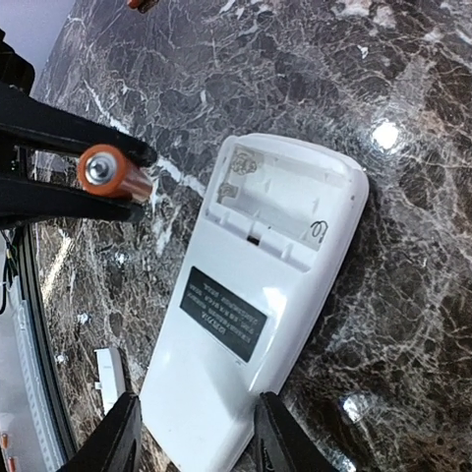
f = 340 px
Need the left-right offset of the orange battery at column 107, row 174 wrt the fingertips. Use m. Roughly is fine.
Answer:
left by 0.02
